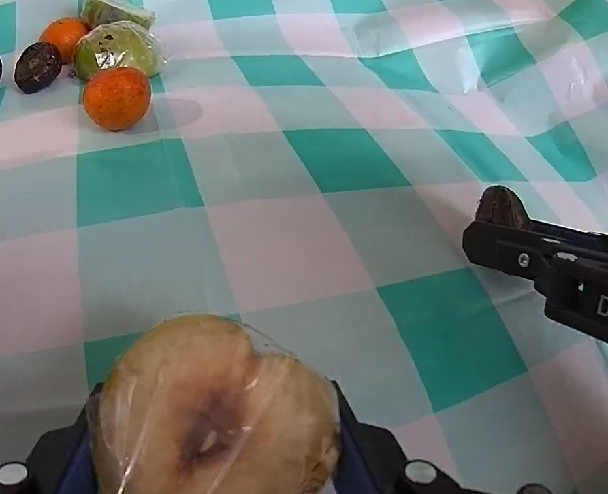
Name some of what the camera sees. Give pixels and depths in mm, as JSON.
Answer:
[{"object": "orange", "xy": [116, 98], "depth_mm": 190}, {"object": "checked worktop", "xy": [289, 147], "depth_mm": 226}]

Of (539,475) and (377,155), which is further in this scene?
(377,155)

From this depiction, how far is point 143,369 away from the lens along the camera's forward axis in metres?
0.094

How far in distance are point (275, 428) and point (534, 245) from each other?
0.126 m

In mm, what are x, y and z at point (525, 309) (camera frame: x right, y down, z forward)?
(111, 27, 184)

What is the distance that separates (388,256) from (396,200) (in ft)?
0.137

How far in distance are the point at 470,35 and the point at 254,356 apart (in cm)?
37.7

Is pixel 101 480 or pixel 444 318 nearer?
pixel 101 480

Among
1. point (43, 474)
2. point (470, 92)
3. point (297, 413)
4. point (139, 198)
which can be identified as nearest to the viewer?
point (43, 474)

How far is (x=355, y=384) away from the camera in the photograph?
14.0 centimetres

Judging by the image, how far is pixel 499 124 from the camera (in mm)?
326

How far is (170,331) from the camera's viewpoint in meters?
0.103

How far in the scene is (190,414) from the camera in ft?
0.289

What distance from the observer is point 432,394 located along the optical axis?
0.143 metres

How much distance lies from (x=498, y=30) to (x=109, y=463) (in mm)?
438

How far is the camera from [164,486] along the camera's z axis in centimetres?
7.7

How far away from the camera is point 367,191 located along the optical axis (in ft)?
0.700

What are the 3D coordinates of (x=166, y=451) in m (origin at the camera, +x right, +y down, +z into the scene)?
(-0.029, 0.046, 0.082)
